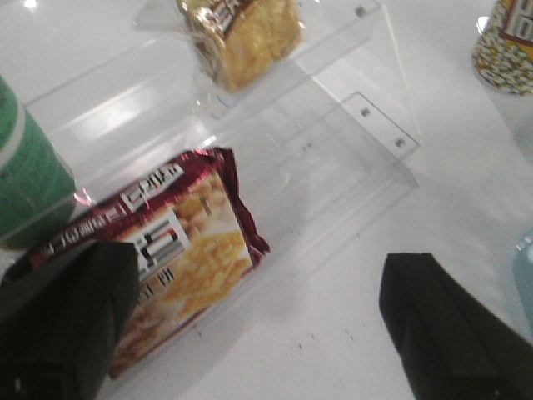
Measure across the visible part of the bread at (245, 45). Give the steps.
Real size ≈ 7.4 cm
Opposite edges: (196, 45), (296, 45)
Apparent size = 296 - 196 = 100 px
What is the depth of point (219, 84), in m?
0.281
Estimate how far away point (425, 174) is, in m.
0.395
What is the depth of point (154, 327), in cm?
27.8
